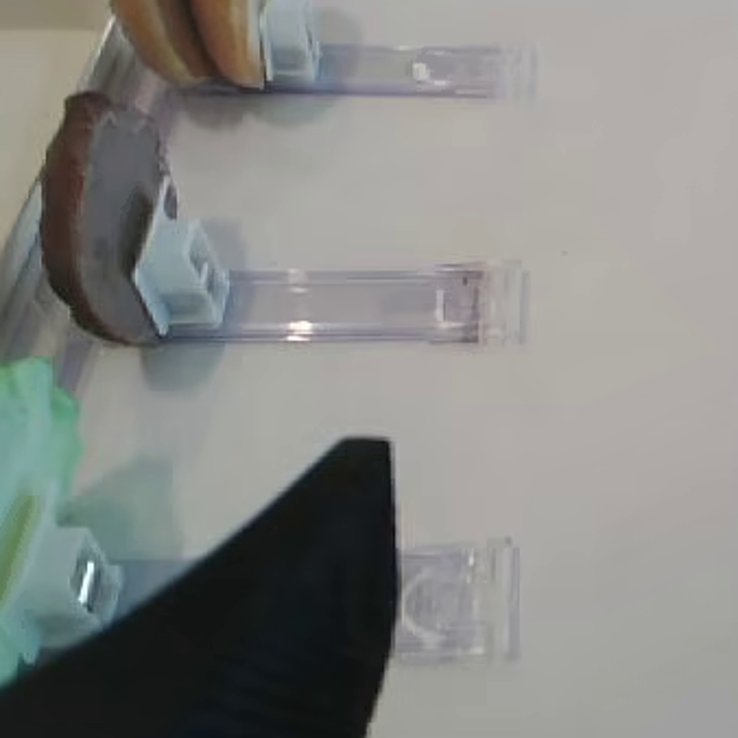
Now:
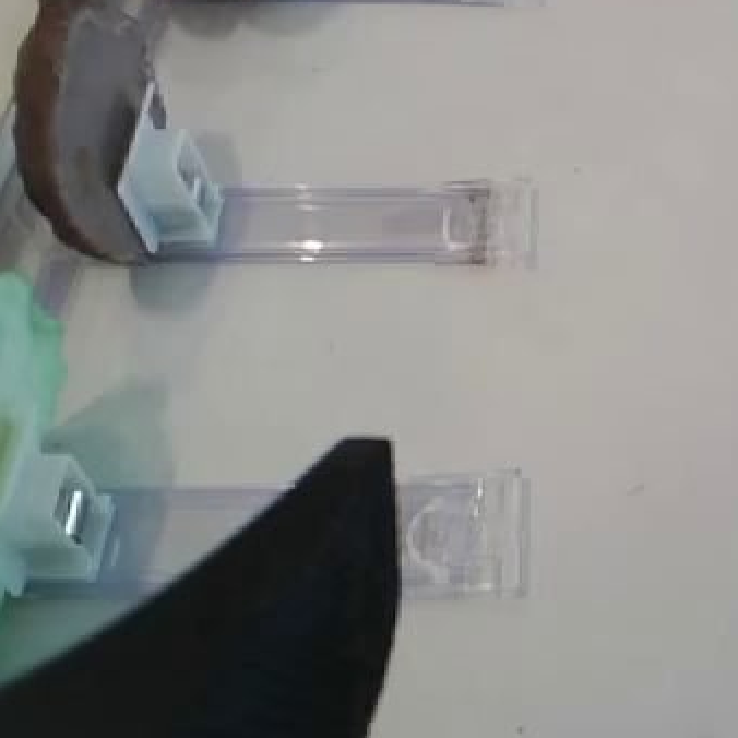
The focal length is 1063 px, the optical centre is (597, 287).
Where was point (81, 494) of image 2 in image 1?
[94, 565]
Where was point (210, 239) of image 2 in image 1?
[217, 321]
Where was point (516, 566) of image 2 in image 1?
[506, 631]
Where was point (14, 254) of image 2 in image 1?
[31, 338]
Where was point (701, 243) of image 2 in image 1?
[681, 320]
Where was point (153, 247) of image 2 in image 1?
[164, 330]
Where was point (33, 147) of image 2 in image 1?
[57, 240]
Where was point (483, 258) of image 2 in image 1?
[475, 337]
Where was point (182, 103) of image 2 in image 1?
[192, 193]
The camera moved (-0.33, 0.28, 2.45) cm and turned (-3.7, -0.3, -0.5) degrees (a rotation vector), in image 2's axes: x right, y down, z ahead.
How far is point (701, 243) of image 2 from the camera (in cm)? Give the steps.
Same point in image 1: (681, 320)
Lens distortion: small
With the camera's turn undone = (681, 320) rotated by (3.7, 0.3, 0.5) degrees = (687, 252)
Parallax in x = 687 - 701 = -14 px
Pixels from centre = 687 - 597 = 90 px
Depth = (focal length * move right - pixels from centre * move ahead) / parallax = (1063 * (-0.33) - 90 * 2.45) / (-14) = (-350.79 - 220.5) / (-14) = -571.29 / (-14) = 40.8 cm
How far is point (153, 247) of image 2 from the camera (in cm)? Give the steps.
Same point in image 1: (164, 330)
Lens distortion: small
With the camera's turn undone = (164, 330) rotated by (3.7, 0.3, 0.5) degrees = (171, 258)
Parallax in x = 171 - 153 = 18 px
Pixels from centre = 171 - 597 = -426 px
Depth = (focal length * move right - pixels from centre * move ahead) / parallax = (1063 * (-0.33) - (-426) * 2.45) / 18 = (-350.79 - (-1043.7)) / 18 = 692.91 / 18 = 38.5 cm
